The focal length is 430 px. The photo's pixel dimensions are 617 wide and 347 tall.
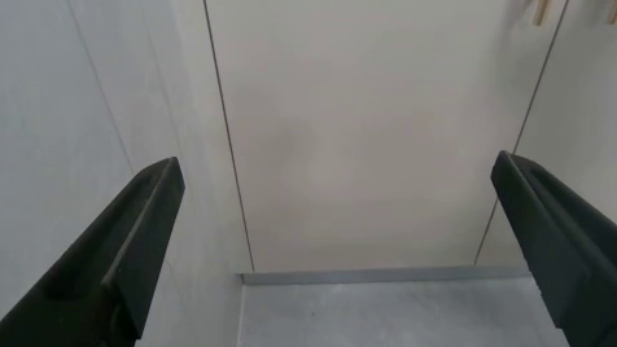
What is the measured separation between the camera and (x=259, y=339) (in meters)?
0.758

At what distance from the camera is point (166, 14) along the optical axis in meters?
0.407

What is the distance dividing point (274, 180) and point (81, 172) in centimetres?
37.1

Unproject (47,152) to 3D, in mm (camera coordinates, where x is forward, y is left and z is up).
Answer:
(227, 142, 12)

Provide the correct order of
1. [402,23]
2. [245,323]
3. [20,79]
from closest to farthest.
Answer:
[20,79]
[402,23]
[245,323]

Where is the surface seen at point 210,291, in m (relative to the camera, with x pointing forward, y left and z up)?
(0.575, 0.135, -0.163)

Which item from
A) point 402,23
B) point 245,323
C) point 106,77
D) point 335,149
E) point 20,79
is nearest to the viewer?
point 20,79

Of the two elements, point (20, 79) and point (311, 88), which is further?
point (311, 88)

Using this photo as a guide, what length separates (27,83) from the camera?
212 millimetres

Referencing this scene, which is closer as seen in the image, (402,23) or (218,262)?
(402,23)

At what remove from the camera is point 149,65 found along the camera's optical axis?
1.218ft

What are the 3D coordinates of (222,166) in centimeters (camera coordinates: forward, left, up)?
(59.6, 12.2, 1.0)

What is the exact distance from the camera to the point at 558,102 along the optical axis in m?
0.548

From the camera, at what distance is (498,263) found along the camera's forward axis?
0.773 m

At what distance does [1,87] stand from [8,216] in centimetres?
6.1

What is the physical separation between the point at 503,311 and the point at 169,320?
0.652 meters

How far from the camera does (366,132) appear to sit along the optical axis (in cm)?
57.1

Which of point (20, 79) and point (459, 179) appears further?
point (459, 179)

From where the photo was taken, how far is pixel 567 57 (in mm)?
509

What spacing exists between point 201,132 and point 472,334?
0.605 m

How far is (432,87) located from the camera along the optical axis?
53.0 cm

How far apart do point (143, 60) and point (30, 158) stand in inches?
6.68

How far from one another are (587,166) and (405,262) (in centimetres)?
32.6
